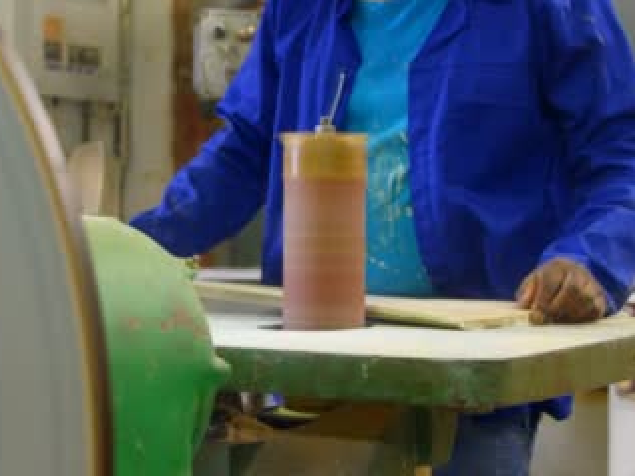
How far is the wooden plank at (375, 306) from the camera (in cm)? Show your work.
Edge pixels: (198, 293), (529, 319)
True size ≈ 32.7 cm
Apparent size = √((529 - 198)² + (319 - 293)²) = 332 px
Focal length ≈ 1430 px
Depth = focal length × true size / apparent size = 1430 × 32.7 / 332 = 140.8 cm
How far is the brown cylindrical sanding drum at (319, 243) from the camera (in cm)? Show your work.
Edge pixels: (325, 132), (322, 329)
True size ≈ 18.0 cm
Apparent size = √((325 - 322)² + (329 - 132)²) = 197 px
Depth = focal length × true size / apparent size = 1430 × 18.0 / 197 = 130.7 cm
